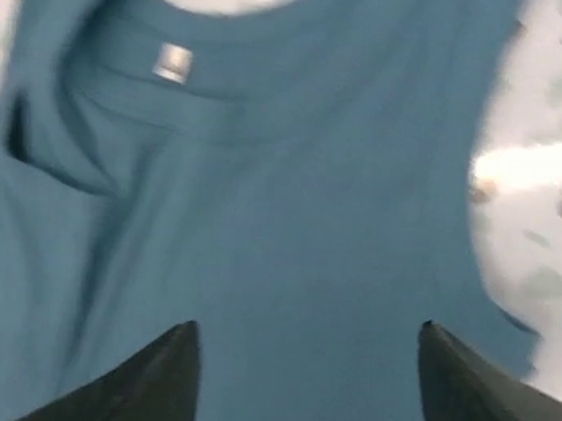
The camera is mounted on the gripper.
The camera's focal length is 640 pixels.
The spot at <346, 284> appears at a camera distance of twenty-nine centimetres.
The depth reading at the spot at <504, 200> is twenty-seven centimetres.
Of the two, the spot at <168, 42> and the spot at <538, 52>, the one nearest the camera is the spot at <538, 52>.
